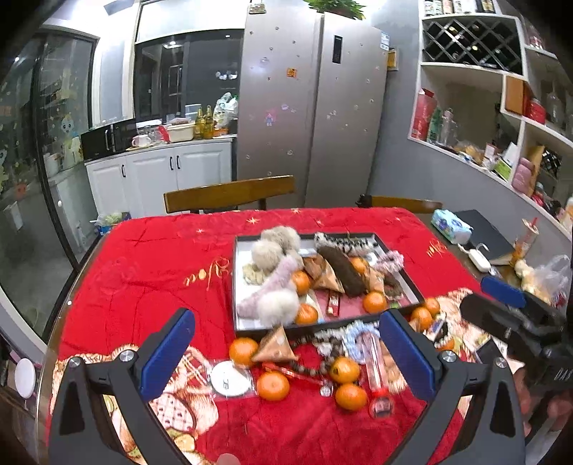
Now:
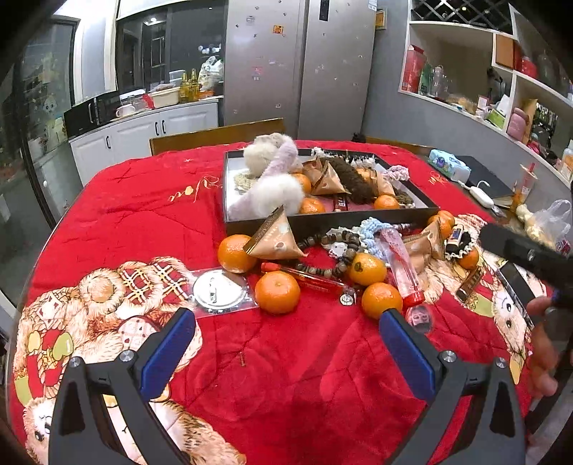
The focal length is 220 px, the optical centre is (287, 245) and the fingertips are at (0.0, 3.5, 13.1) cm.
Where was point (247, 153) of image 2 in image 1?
[254, 250]
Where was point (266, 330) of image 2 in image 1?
[263, 411]
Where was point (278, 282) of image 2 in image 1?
[273, 383]
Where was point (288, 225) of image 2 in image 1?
[284, 336]
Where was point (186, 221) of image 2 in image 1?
[201, 310]
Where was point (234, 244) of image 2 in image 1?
[242, 349]
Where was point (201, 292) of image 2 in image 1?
[216, 380]
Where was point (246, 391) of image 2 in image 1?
[247, 450]
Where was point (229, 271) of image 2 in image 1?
[238, 366]
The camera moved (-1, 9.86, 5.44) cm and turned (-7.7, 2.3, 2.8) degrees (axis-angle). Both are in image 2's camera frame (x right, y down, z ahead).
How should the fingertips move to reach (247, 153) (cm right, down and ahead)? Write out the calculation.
In image 1: (254, 250)
Lens distortion: too large to triangulate
Estimated depth ≈ 29.6 cm
Right of the camera ≈ -5.8 cm
Down from the camera ≈ -13.2 cm
From the fingertips = (right, down, depth) - fingertips = (-5.8, -13.2, 29.6) - (0.0, 3.5, 13.1) = (-5.8, -16.7, 16.5) cm
Would the fingertips close on that exact spot? no
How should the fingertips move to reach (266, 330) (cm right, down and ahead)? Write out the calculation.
In image 1: (263, 411)
Lens distortion: too large to triangulate
Estimated depth ≈ 17.4 cm
Right of the camera ≈ -1.7 cm
Down from the camera ≈ 7.2 cm
From the fingertips = (right, down, depth) - fingertips = (-1.7, 7.2, 17.4) - (0.0, 3.5, 13.1) = (-1.7, 3.7, 4.3) cm
Would the fingertips close on that exact spot? no
